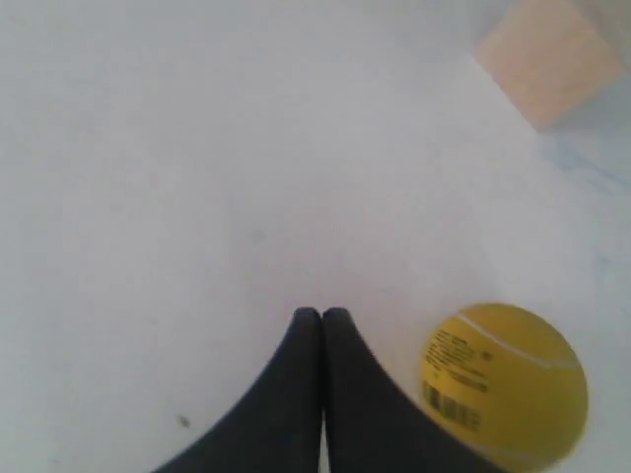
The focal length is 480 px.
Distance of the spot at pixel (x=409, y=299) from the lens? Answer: 21.8 cm
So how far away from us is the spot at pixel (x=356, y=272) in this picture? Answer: 21.3 cm
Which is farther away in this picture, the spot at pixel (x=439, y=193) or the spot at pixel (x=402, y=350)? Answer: the spot at pixel (x=439, y=193)
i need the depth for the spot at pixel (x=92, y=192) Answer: 18.4 cm
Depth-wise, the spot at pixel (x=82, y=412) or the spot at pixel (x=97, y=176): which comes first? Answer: the spot at pixel (x=82, y=412)
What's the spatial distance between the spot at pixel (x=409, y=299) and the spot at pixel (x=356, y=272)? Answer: 2.8 cm
